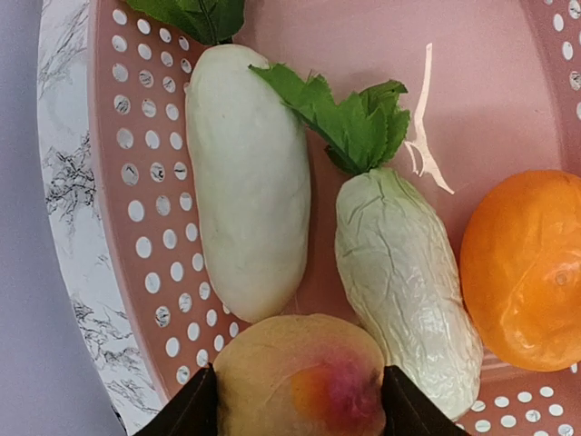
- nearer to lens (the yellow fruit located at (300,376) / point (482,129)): The yellow fruit located at (300,376)
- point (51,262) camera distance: 26.5 centimetres
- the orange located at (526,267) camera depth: 8.3 centimetres
